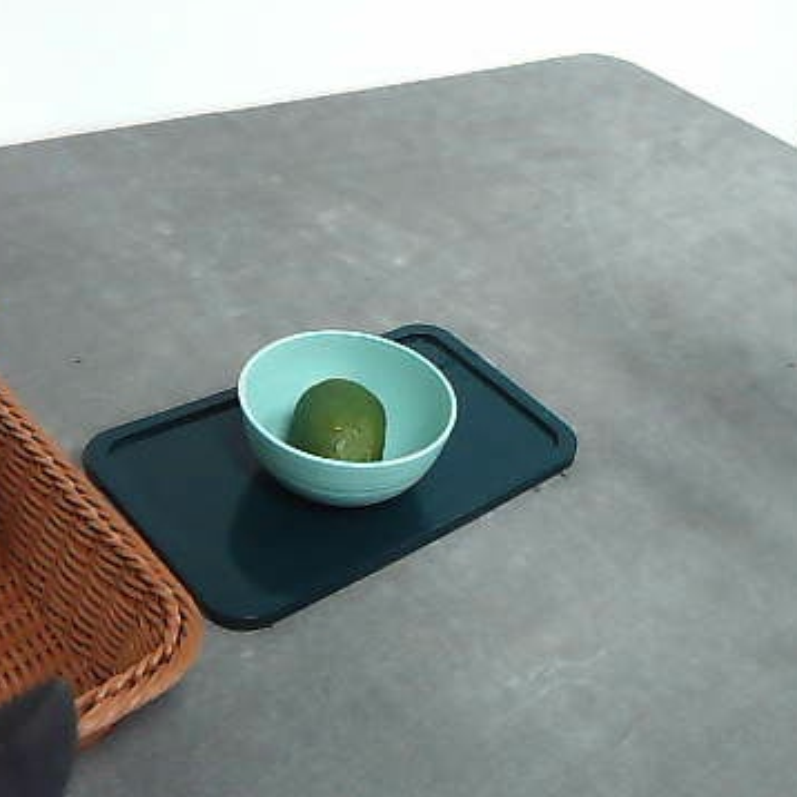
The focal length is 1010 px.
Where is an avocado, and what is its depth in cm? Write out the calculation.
Pixel: (337, 419)
Opposite edges: (292, 420), (384, 420)
Apparent size = 384 - 292 = 92 px
Real size ≈ 5.2 cm
Distance from the camera = focal length * real size / apparent size = 1010 * 5.2 / 92 = 57.1 cm
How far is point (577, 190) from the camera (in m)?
0.939
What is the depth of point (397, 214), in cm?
84.8
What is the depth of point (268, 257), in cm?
76.5
